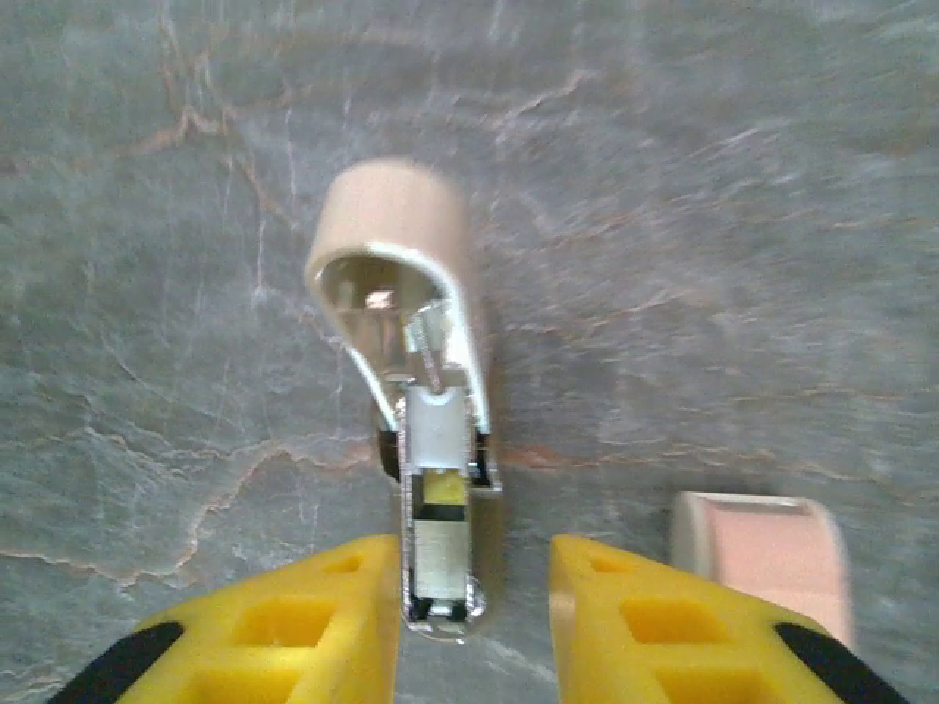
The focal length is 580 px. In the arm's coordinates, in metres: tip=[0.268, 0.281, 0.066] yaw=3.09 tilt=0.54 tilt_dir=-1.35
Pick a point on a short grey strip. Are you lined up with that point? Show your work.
Short grey strip: pixel (440, 540)
Spot straight below the gripper: (507, 504)
Offset right in the image: about -0.014 m
Offset up in the image: about -0.006 m
Image right, in the arm's axes = (cos(yaw), sin(yaw)) = (cos(3.09), sin(3.09)) = (-0.999, 0.052)
Image up, in the arm's axes = (-sin(yaw), cos(yaw)) = (-0.052, -0.999)
Move = offset right * image right + offset up * image up = -0.014 * (-0.999, 0.052) + (-0.006) * (-0.052, -0.999) = (0.014, 0.005) m
Goal = tip + move = (0.268, 0.281) + (0.014, 0.005) = (0.282, 0.286) m
Length of the move = sqrt(0.014^2 + 0.005^2) = 0.015 m
Lined up (within 0.02 m)? 0.015 < 0.02, so yes
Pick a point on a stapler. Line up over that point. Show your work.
Stapler: pixel (393, 233)
Spot straight below the gripper: (507, 504)
Offset right in the image: about -0.009 m
Offset up in the image: about 0.049 m
Image right, in the arm's axes = (cos(yaw), sin(yaw)) = (cos(3.09), sin(3.09)) = (-0.999, 0.052)
Image up, in the arm's axes = (-sin(yaw), cos(yaw)) = (-0.052, -0.999)
Move = offset right * image right + offset up * image up = -0.009 * (-0.999, 0.052) + 0.049 * (-0.052, -0.999) = (0.006, -0.049) m
Goal = tip + move = (0.268, 0.281) + (0.006, -0.049) = (0.274, 0.232) m
Length of the move = sqrt(0.006^2 + (-0.049)^2) = 0.049 m
Already lined up (within 0.02 m)? 0.049 >= 0.02, so no
